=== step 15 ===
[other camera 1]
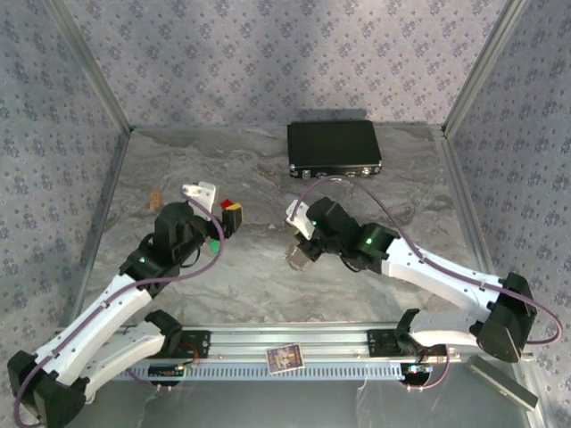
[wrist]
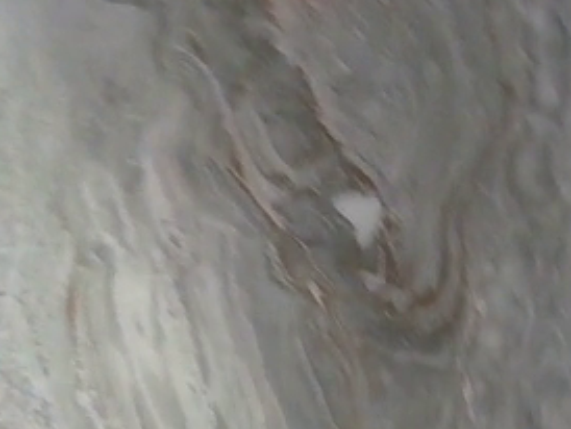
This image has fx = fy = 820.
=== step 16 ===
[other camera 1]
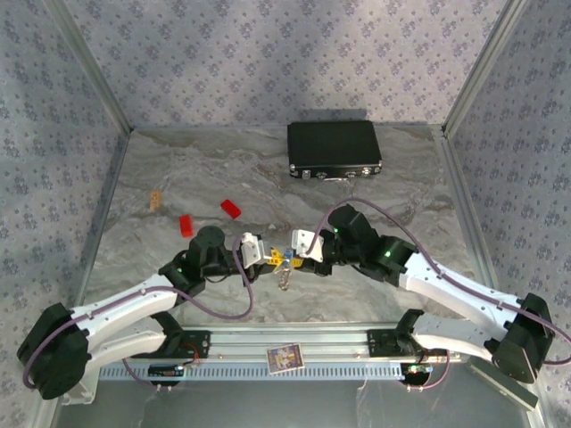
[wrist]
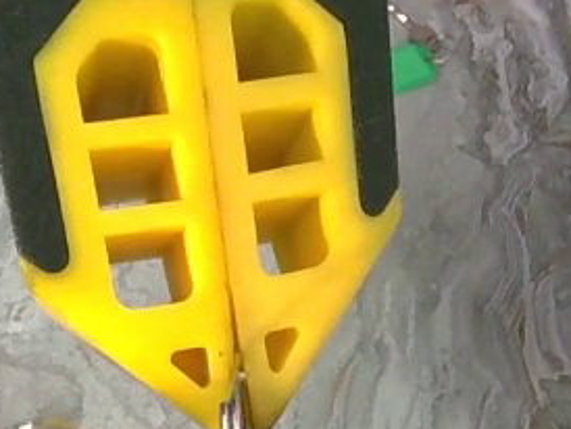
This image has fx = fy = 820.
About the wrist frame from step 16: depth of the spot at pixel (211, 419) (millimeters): 109
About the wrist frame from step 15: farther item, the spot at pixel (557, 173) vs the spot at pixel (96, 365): spot at pixel (557, 173)
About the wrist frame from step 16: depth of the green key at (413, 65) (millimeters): 382
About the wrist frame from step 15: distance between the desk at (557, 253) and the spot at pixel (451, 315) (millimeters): 54
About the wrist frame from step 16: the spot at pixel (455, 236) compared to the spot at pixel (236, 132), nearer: spot at pixel (236, 132)
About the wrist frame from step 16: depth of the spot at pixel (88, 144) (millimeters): 98
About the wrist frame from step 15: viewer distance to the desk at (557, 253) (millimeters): 324
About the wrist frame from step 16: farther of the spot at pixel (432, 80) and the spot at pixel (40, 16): spot at pixel (432, 80)
